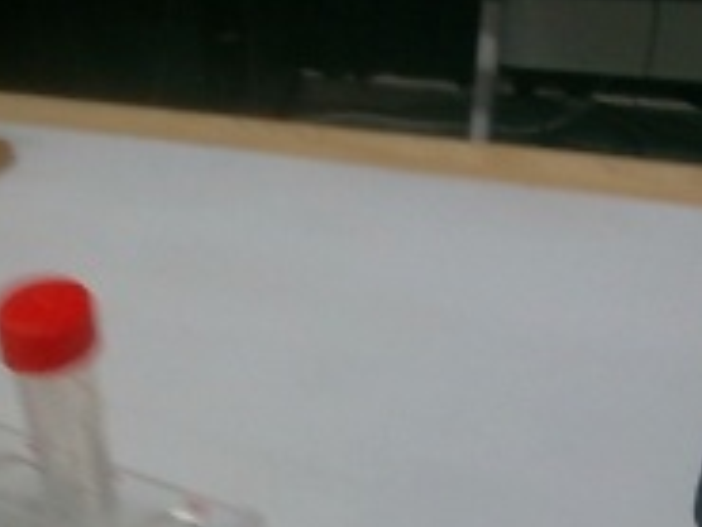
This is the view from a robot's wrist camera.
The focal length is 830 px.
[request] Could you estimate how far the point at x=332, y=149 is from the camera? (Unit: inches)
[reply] 22.8 in.
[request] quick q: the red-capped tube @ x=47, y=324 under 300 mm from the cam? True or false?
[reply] True.
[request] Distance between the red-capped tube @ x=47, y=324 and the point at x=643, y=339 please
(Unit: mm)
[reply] 277 mm.
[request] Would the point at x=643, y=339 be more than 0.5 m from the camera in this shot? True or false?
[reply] False.
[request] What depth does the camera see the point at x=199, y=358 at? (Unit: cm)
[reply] 34.8 cm.
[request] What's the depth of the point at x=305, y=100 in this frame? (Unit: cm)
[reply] 231.1 cm.
